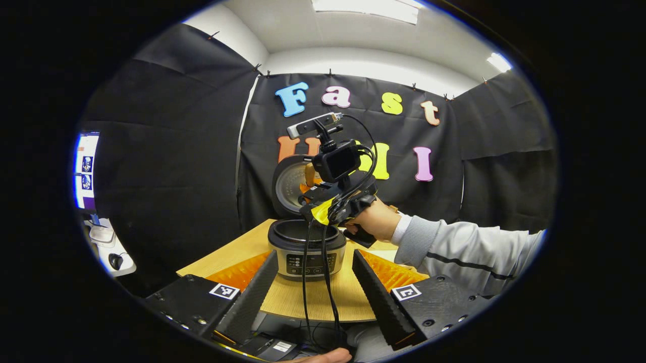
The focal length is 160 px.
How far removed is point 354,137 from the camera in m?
1.064

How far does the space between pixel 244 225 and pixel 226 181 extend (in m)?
0.382

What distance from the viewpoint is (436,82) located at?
0.980 meters

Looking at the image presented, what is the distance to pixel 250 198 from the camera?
104.0 cm

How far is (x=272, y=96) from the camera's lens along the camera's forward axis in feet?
3.468

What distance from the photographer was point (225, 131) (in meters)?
0.862

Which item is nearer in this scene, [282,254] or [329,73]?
[282,254]

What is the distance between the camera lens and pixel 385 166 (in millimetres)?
1040

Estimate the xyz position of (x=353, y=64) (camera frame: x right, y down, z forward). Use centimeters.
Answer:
(28.2, -122.5, 105.0)

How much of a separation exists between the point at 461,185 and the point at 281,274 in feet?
4.258

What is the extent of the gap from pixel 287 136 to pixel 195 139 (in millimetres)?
620

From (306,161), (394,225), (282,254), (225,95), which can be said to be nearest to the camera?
(394,225)

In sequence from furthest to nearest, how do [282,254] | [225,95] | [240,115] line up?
1. [240,115]
2. [225,95]
3. [282,254]

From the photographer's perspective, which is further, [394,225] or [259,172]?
[259,172]

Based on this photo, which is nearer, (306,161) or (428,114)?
(306,161)

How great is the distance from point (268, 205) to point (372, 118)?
1.017 metres

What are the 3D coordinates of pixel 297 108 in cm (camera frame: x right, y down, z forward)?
(-18.3, -62.8, 106.3)

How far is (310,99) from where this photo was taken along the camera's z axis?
1.063 m

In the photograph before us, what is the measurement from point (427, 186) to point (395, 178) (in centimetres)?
27.2

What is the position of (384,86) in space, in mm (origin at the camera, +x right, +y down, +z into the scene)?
(514, -903, 1027)

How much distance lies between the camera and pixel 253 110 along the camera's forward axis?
3.400ft

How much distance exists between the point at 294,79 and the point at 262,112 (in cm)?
43.0

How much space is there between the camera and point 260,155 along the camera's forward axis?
1.039m
